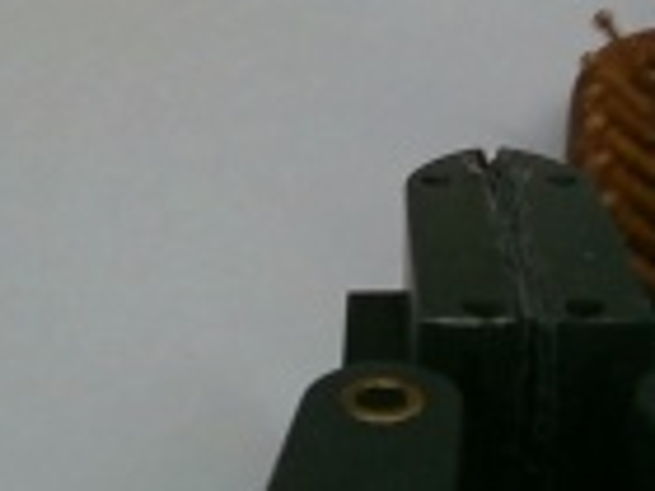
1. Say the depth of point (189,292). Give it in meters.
0.172 m.
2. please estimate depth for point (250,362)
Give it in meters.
0.163 m.
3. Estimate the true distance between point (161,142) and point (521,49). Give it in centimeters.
7.4 cm.
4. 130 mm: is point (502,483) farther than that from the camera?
No.
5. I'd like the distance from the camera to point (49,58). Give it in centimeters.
20.6 cm.
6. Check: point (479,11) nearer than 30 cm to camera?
Yes.
